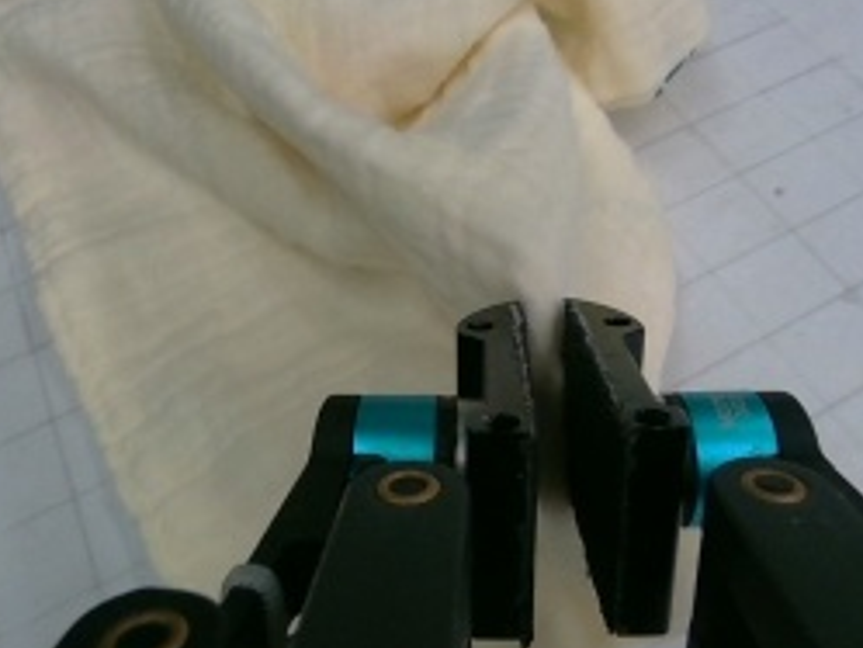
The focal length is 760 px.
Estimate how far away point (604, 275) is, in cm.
15.1
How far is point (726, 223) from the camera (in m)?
0.177
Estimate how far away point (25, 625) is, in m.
0.139
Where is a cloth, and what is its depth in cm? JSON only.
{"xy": [348, 91], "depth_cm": 18.2}
